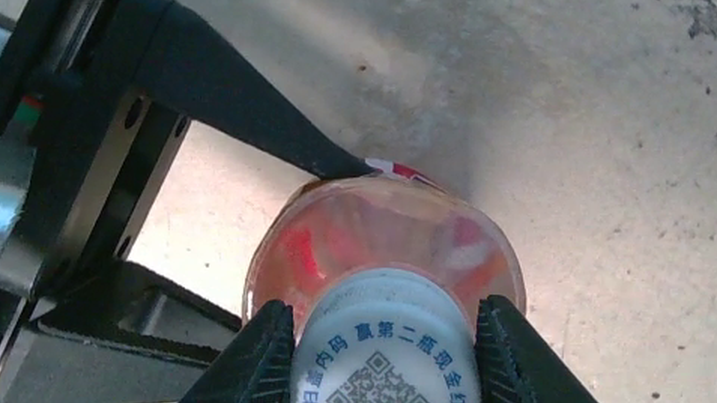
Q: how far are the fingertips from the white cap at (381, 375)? Approximately 1.0cm.
